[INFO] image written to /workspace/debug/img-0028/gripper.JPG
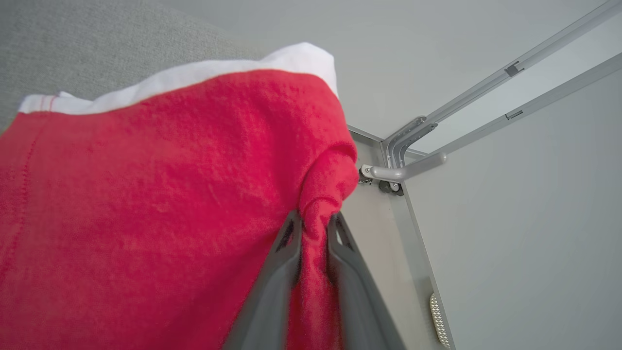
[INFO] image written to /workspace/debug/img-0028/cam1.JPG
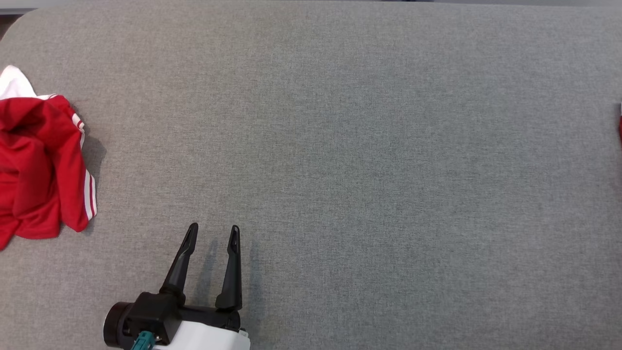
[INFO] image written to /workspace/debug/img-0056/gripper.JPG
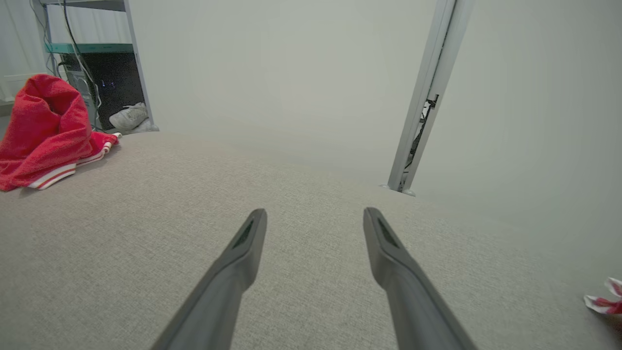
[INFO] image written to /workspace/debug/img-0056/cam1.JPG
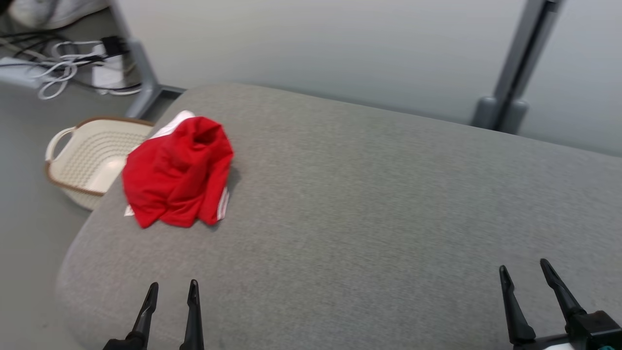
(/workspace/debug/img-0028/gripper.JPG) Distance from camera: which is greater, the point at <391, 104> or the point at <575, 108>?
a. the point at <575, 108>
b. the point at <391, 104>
b.
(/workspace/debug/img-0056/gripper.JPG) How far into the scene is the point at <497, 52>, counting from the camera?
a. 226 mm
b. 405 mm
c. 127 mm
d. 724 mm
b.
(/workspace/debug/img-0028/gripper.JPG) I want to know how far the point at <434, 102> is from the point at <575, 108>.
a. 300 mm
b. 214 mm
a.
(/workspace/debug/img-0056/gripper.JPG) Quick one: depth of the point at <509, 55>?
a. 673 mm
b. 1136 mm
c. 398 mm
c.
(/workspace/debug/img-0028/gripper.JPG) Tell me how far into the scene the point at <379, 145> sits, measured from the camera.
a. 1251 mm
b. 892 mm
b.
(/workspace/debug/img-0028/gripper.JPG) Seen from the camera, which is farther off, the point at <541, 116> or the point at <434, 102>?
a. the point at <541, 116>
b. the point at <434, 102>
b.
